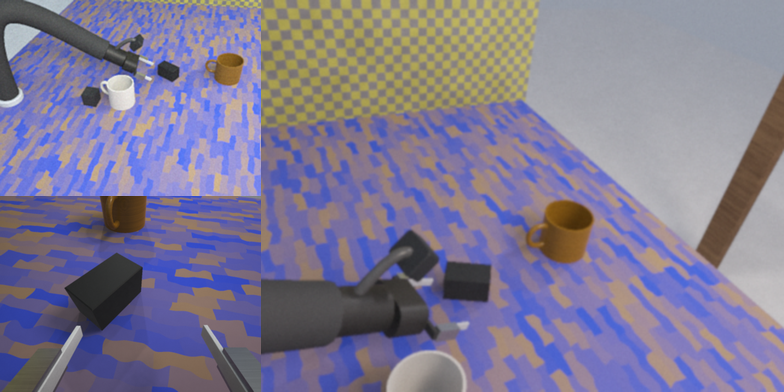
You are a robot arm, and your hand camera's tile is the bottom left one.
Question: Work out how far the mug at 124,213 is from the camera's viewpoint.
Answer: Its depth is about 24.3 centimetres.

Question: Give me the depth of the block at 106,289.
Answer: 12.9 centimetres from the camera.

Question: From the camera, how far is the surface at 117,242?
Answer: I'd estimate 25.4 centimetres.

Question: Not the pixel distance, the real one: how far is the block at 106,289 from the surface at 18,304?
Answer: Around 12.7 centimetres, point to point.

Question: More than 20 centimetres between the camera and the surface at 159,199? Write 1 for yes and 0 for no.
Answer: 1

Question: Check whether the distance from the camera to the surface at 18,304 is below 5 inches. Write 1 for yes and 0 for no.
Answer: 0

